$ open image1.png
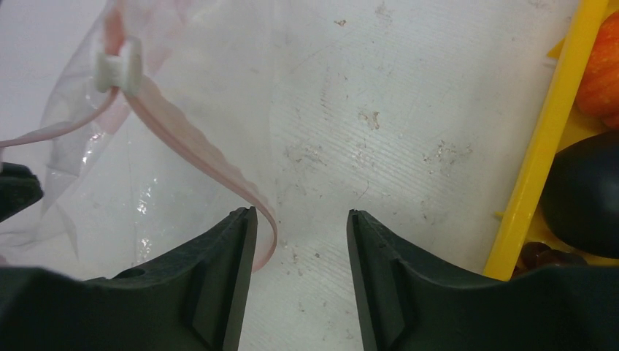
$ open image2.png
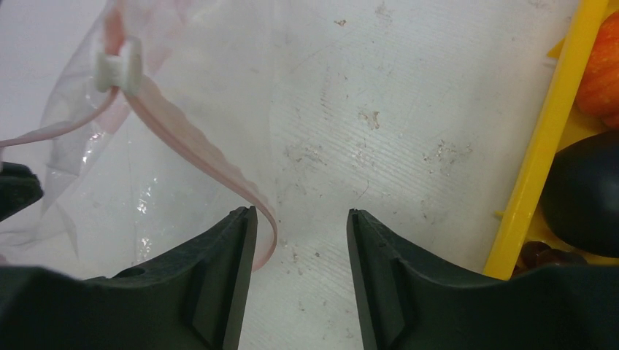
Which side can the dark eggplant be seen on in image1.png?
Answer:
Right.
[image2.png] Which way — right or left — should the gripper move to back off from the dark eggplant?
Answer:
Left.
